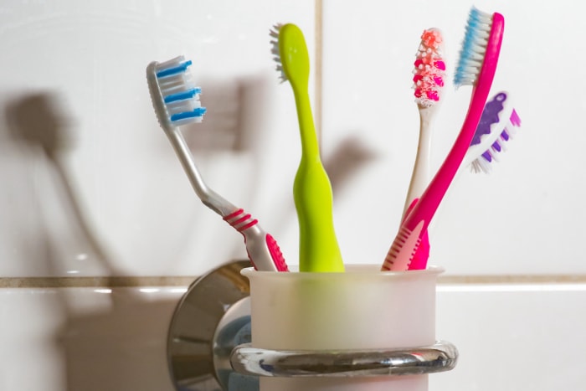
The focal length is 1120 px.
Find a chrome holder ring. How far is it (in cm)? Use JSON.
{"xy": [344, 361], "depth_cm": 39.6}
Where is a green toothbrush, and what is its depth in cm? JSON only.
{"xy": [310, 162], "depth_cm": 42.6}
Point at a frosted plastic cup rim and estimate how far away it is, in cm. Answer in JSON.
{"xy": [341, 275], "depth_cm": 40.2}
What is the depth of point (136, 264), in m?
0.489
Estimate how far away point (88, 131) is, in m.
0.491
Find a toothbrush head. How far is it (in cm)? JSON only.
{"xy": [480, 48], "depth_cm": 42.8}
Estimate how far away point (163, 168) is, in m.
0.493
